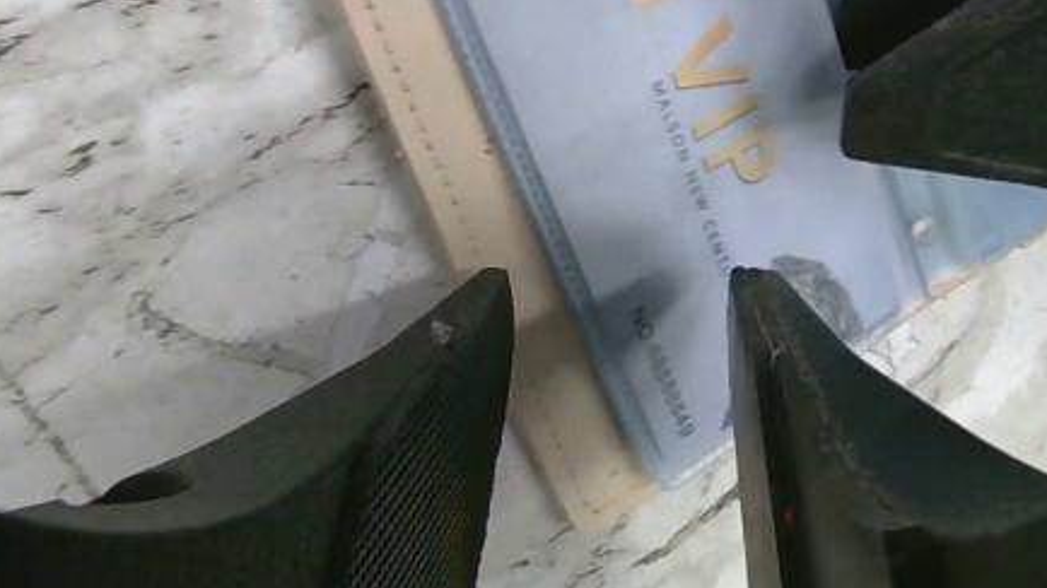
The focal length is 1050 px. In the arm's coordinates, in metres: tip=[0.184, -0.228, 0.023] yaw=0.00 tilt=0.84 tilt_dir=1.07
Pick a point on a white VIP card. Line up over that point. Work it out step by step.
White VIP card: at (650, 15)
Going straight down, the gripper lands at: (586, 271)
Error right in the image ≈ 0.010 m
Error up in the image ≈ 0.038 m
Image right, in the arm's axes = (cos(yaw), sin(yaw)) = (cos(0.00), sin(0.00)) = (1.000, 0.000)
Image up, in the arm's axes = (-sin(yaw), cos(yaw)) = (0.000, 1.000)
Move = error right × image right + error up × image up = 0.010 × (1.000, 0.000) + 0.038 × (0.000, 1.000) = (0.010, 0.038) m
New position = tip + move = (0.184, -0.228) + (0.010, 0.038) = (0.194, -0.190) m
Distance to move = √(0.010² + 0.038²) = 0.039 m
Already lined up (within 0.02 m)? 0.039 ≥ 0.02, so no
